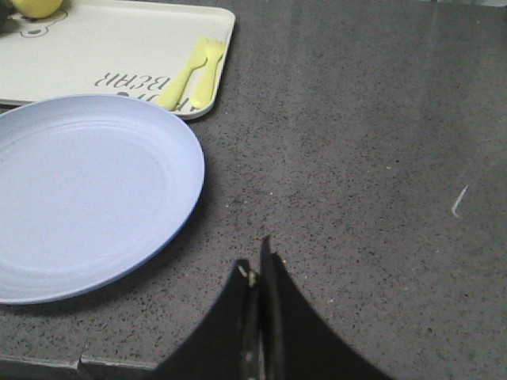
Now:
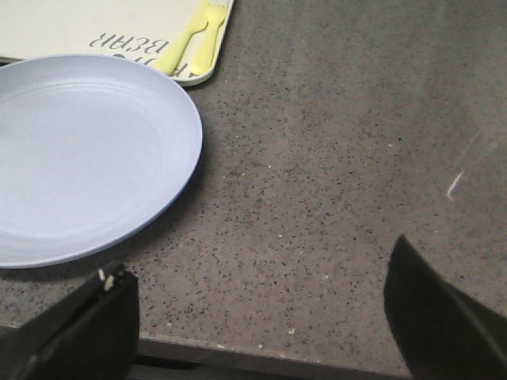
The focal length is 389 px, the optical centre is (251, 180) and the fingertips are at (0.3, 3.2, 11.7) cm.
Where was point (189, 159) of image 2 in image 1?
[193, 191]
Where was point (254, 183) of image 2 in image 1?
[257, 210]
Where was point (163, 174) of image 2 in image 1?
[168, 206]
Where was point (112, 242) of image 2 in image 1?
[120, 275]
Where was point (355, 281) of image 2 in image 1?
[360, 304]
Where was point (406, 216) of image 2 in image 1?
[408, 237]
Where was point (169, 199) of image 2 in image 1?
[173, 230]
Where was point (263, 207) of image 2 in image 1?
[266, 233]
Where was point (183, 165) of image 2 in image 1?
[186, 197]
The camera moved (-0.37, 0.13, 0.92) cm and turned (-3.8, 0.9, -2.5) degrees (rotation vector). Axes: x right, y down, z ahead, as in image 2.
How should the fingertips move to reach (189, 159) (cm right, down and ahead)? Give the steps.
Same point in image 1: (193, 191)
Lens distortion: small
With the camera's turn undone = (193, 191) rotated by (3.8, -0.9, 2.5) degrees = (187, 163)
Shift in y = 163 - 159 = 4 px, too small to triangulate
Depth ≈ 31.0 cm
Right of the camera = (x - centre x) * depth / focal length = (189 - 251) * 31.0 / 389 = -4.9 cm
Down from the camera = (y - centre y) * depth / focal length = (159 - 180) * 31.0 / 389 = -1.7 cm
From the fingertips = (right, down, depth) - fingertips = (-4.9, -1.7, 31.0) - (0.3, 3.2, 11.7) = (-5.2, -4.9, 19.3) cm
Between the fingers? no
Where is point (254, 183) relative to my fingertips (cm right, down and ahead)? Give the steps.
Same point in image 1: (257, 210)
Lens distortion: small
With the camera's turn undone = (257, 210) rotated by (3.8, -0.9, 2.5) degrees = (250, 184)
Shift in x = 250 - 254 = -4 px, too small to triangulate
Depth ≈ 33.2 cm
Right of the camera = (x - centre x) * depth / focal length = (254 - 251) * 33.2 / 389 = 0.3 cm
Down from the camera = (y - centre y) * depth / focal length = (183 - 180) * 33.2 / 389 = 0.3 cm
From the fingertips = (right, down, depth) - fingertips = (0.3, 0.3, 33.2) - (0.3, 3.2, 11.7) = (0.0, -2.9, 21.5) cm
Between the fingers? no
